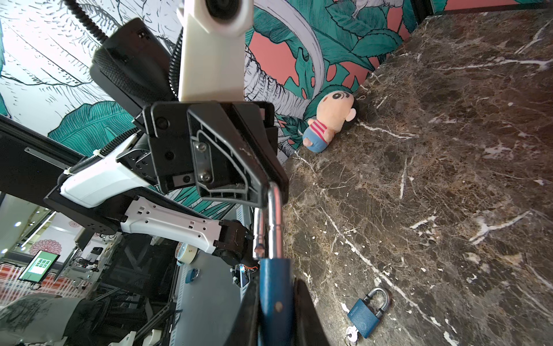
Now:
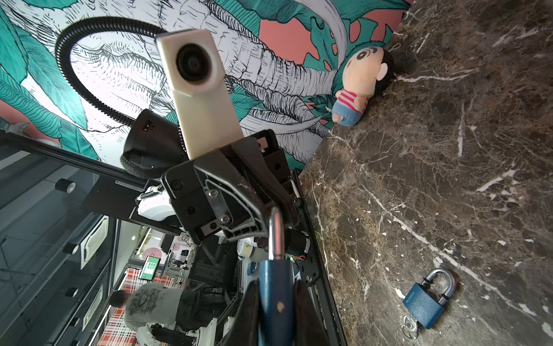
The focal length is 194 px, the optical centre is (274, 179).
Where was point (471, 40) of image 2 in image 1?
[415, 112]
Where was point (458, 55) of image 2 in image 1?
[406, 121]
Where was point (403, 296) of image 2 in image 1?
[348, 309]
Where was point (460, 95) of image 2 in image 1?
[405, 151]
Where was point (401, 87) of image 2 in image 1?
[362, 131]
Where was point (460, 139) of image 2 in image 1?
[402, 185]
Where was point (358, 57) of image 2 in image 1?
[333, 96]
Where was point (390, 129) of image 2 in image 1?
[350, 164]
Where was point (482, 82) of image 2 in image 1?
[420, 146]
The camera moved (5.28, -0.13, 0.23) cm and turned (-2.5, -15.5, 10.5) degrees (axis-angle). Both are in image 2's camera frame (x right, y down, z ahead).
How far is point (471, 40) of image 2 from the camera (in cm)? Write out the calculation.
Same point in image 1: (415, 112)
Lens distortion: small, but non-square pixels can throw off triangulation
Depth ≈ 32.0 cm
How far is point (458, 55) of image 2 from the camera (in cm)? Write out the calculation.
Same point in image 1: (406, 121)
Lens distortion: small, but non-square pixels can throw off triangulation
Depth ≈ 33.0 cm
